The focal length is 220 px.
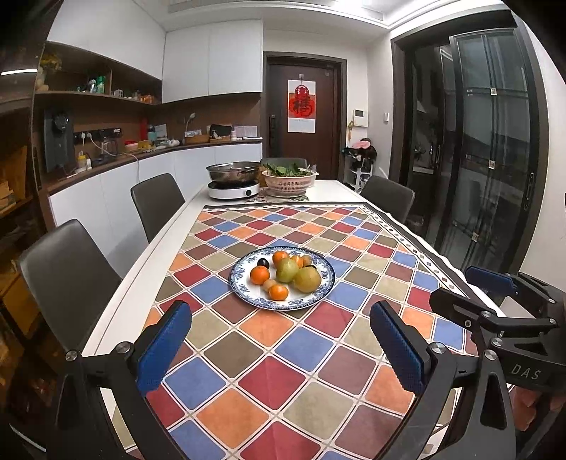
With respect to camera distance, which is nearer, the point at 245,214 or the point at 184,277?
the point at 184,277

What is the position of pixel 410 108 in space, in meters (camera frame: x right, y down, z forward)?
(1.260, -1.275, 1.539)

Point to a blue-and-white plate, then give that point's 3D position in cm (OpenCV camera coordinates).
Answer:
(327, 283), at (9.4, 8.7, 42.6)

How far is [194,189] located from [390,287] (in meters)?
2.080

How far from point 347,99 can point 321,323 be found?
8.437 feet

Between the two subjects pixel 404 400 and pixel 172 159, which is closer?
pixel 404 400

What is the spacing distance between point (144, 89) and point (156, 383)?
8.378 feet

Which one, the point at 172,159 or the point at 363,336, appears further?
the point at 172,159

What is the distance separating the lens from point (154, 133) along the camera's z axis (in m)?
1.918

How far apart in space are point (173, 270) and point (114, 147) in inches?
58.61

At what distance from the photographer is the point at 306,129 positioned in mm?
2350

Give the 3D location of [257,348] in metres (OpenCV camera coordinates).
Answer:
(-0.035, 0.164, 0.303)

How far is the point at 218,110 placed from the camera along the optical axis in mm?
1969

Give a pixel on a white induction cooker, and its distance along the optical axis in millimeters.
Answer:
(233, 189), 916 millimeters

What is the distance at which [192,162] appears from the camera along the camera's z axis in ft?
6.367

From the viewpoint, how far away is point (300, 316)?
0.363 metres

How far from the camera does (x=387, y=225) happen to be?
2.381 feet

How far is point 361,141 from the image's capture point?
220.0cm

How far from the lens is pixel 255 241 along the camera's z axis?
1.999 ft
